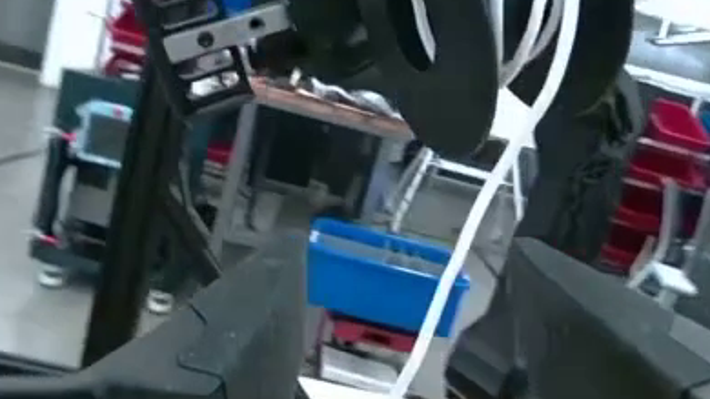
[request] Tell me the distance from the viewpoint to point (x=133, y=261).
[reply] 0.494 meters
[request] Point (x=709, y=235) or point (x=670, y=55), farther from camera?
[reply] point (x=670, y=55)
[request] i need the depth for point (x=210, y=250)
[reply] 0.511 meters
